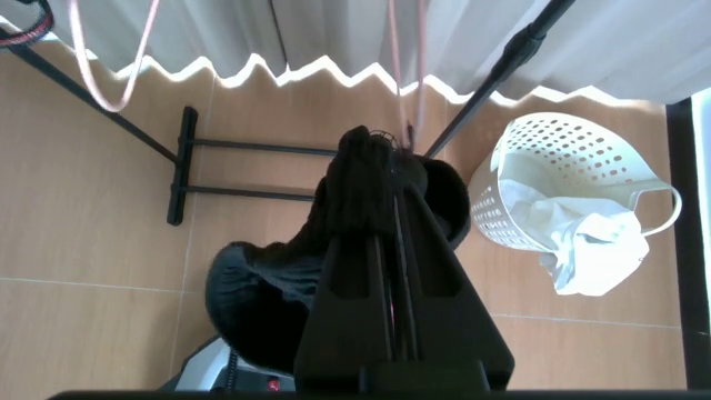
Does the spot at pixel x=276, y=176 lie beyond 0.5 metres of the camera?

Yes.

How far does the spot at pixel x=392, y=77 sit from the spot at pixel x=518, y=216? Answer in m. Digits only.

0.63

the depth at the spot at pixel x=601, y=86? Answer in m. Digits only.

1.22

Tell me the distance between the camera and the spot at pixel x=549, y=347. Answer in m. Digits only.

1.17

